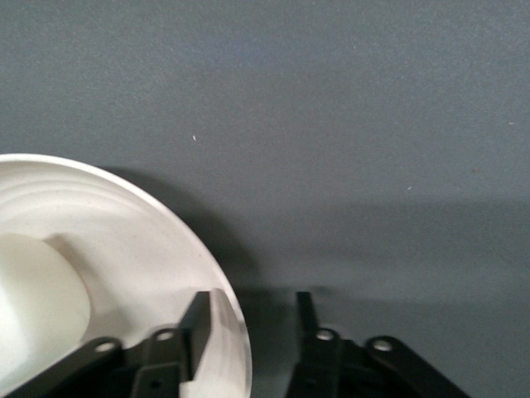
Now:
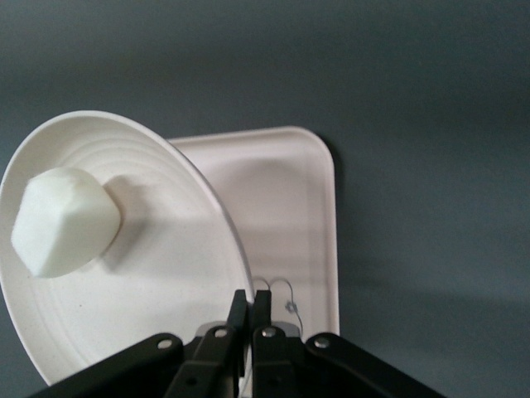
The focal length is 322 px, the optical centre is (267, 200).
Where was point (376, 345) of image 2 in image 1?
out of view
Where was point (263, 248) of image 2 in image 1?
out of view
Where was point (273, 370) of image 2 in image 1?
on the gripper
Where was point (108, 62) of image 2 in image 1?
out of view
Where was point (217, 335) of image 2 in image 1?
on the gripper
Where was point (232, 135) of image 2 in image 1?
out of view
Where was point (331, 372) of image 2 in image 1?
on the gripper
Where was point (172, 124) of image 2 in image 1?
out of view
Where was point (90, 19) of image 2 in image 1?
out of view
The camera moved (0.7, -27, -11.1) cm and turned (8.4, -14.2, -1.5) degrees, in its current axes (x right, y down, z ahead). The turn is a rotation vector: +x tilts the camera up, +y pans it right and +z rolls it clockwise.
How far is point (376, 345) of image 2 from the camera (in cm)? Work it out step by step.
In image 1: out of view, so can't triangulate
Depth ≈ 24.9 cm
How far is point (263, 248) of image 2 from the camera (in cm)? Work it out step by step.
In image 1: out of view, so can't triangulate
Depth ≈ 27.1 cm
